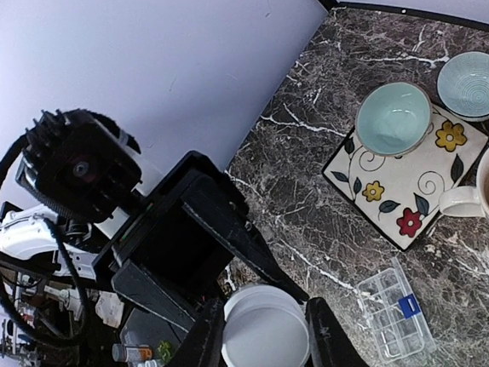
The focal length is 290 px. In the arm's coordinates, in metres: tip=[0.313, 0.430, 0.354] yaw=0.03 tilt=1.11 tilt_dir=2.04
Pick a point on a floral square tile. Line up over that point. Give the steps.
Floral square tile: at (396, 192)
Going straight down, the gripper lands at: (265, 311)
Gap right in the image ≈ -0.029 m, ignoring height (the point only appears right of the landing spot because of the viewpoint)
Gap up in the image ≈ 0.158 m
Image right, in the arm's axes = (cos(yaw), sin(yaw)) = (cos(0.03), sin(0.03)) = (1.000, 0.030)
Image up, in the arm's axes = (-sin(yaw), cos(yaw)) = (-0.030, 1.000)
Move = gap right * image right + gap up * image up = -0.029 * (1.000, 0.030) + 0.158 * (-0.030, 1.000) = (-0.034, 0.157) m
Goal = tip + move = (0.313, 0.430) + (-0.034, 0.157) = (0.279, 0.587) m
Distance to move = sqrt((-0.034)^2 + 0.157^2) = 0.161 m
Already lined up (within 0.02 m)? 0.161 >= 0.02, so no
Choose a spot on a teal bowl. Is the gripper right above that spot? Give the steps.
Teal bowl: at (394, 115)
Going straight down, the gripper lands at: (265, 311)
Gap right in the image ≈ 0.005 m
Gap up in the image ≈ 0.265 m
Image right, in the arm's axes = (cos(yaw), sin(yaw)) = (cos(0.03), sin(0.03)) = (1.000, 0.030)
Image up, in the arm's axes = (-sin(yaw), cos(yaw)) = (-0.030, 1.000)
Move = gap right * image right + gap up * image up = 0.005 * (1.000, 0.030) + 0.265 * (-0.030, 1.000) = (-0.003, 0.265) m
Goal = tip + move = (0.313, 0.430) + (-0.003, 0.265) = (0.310, 0.695) m
Distance to move = sqrt((-0.003)^2 + 0.265^2) = 0.265 m
Lined up (within 0.02 m)? 0.265 >= 0.02, so no
